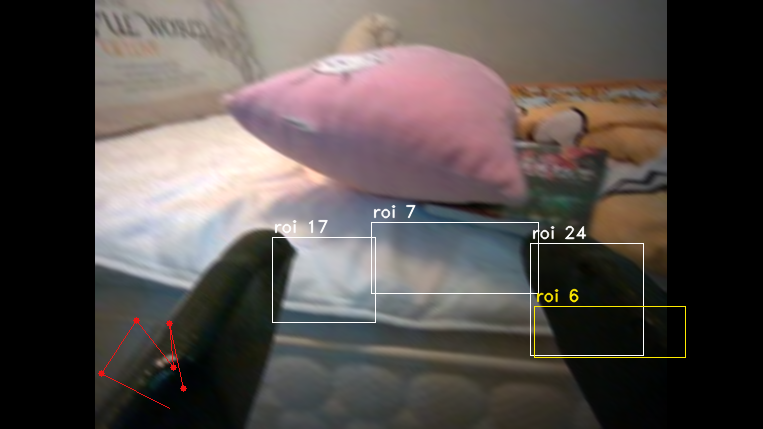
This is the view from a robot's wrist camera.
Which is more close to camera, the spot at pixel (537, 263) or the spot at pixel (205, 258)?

the spot at pixel (537, 263)

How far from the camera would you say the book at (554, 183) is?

0.346 metres

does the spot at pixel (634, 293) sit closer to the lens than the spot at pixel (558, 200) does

yes

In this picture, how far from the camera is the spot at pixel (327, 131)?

0.300 metres

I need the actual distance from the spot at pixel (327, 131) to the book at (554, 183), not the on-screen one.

0.219 metres

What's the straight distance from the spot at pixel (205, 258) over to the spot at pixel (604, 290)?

0.352 metres

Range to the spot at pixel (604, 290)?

0.070 metres

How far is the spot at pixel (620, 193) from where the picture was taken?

0.302 metres

